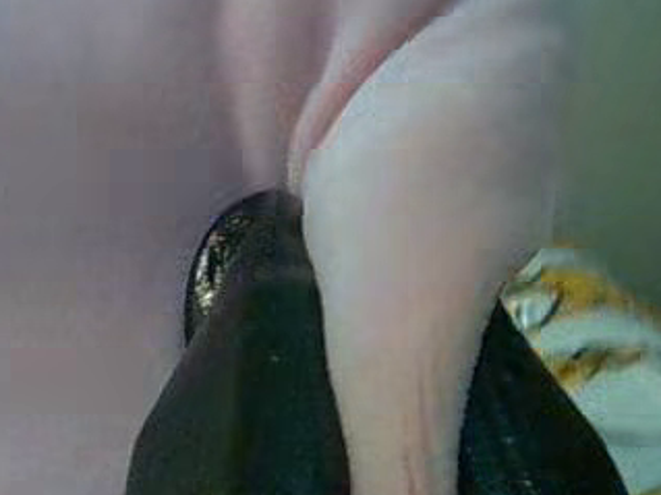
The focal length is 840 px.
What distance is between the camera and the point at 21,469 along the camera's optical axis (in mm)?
98

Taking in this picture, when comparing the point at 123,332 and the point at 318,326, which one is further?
the point at 123,332

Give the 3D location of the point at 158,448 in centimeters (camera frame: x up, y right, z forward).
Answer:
(-1.6, -1.4, 6.5)

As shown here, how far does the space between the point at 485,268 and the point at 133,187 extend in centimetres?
5.2

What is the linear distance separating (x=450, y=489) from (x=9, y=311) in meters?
0.066

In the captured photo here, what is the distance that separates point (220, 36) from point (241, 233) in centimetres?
3.0

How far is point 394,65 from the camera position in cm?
8.5

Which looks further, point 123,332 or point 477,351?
point 123,332

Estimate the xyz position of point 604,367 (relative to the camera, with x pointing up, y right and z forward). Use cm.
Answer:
(-8.5, 19.4, 61.5)

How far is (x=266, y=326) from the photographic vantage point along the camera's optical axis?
0.066 metres

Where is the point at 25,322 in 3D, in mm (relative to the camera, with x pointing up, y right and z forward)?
(-9, -38, 103)

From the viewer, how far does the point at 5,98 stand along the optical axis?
0.103 m

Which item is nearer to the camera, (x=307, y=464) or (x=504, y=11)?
(x=307, y=464)

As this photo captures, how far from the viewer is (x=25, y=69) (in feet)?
0.349

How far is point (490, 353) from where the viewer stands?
6.6 centimetres

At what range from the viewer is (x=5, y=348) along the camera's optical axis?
4.00 inches

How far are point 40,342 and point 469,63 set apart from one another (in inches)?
2.43

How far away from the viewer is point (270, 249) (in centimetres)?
7.3

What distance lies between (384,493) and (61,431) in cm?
5.3

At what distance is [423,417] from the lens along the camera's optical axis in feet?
0.204
